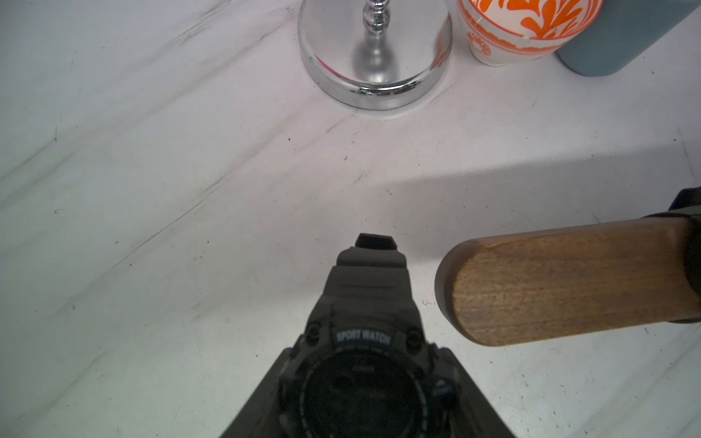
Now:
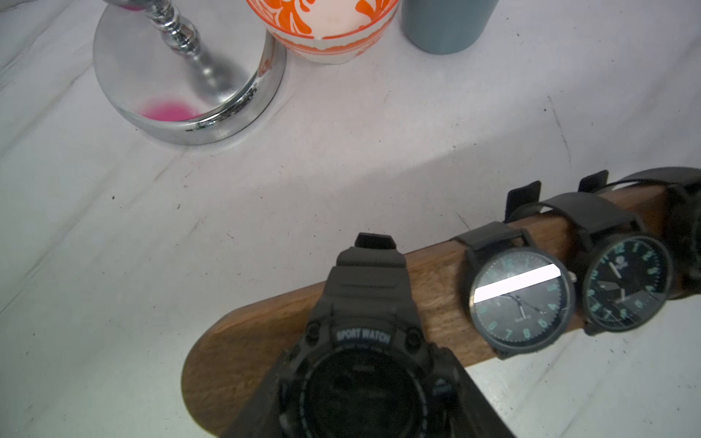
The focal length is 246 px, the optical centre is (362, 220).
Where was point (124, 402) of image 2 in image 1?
[281, 316]
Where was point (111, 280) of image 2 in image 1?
[280, 209]
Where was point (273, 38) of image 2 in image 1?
[449, 34]
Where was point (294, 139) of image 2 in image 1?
[451, 121]
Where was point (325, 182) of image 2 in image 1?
[477, 162]
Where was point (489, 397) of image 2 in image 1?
[614, 381]
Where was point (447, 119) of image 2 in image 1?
[587, 131]
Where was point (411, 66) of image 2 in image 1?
[558, 81]
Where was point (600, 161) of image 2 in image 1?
out of view
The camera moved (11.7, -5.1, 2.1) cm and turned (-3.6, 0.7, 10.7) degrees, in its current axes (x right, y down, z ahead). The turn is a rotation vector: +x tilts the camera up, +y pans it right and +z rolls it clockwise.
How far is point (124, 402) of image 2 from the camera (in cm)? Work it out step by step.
In image 1: (281, 316)
Lens distortion: small, but non-square pixels can throw off triangulation
Depth by eye ≈ 17.3 cm
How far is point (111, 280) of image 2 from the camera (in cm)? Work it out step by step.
In image 1: (280, 209)
Lens distortion: small
Without the rotation = (280, 209) rotated by (3.6, -0.7, -10.7) degrees = (274, 209)
Parallax in x = 274 − 111 = 163 px
Pixels from centre = 274 − 362 = -88 px
Depth = (focal length × move right − pixels from centre × move ahead) / parallax = (246 × 11.7 − (-88) × 2.1) / 163 = (2878.2 − (-184.8)) / 163 = 3063 / 163 = 18.8 cm
